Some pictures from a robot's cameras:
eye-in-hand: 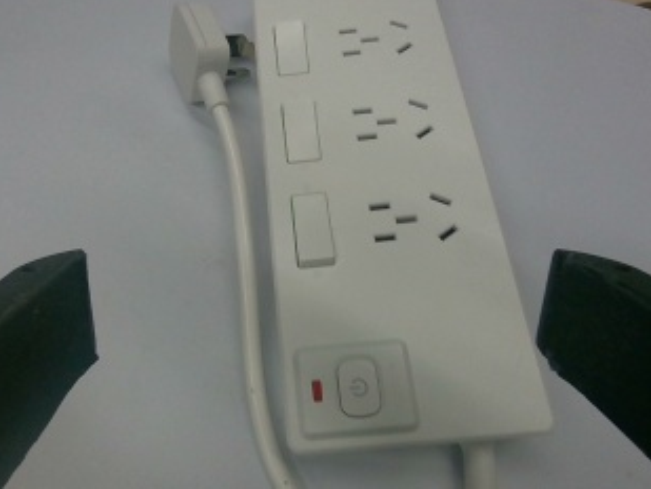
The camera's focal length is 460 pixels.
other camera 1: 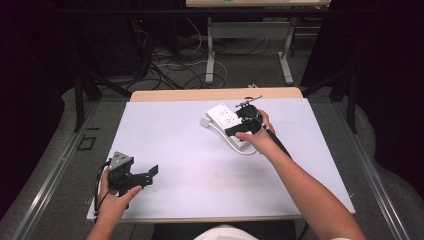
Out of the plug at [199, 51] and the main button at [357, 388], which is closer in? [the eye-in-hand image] the main button
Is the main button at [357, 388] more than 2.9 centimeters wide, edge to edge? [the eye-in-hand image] no
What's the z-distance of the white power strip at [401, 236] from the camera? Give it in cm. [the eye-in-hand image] 16.9 centimeters.
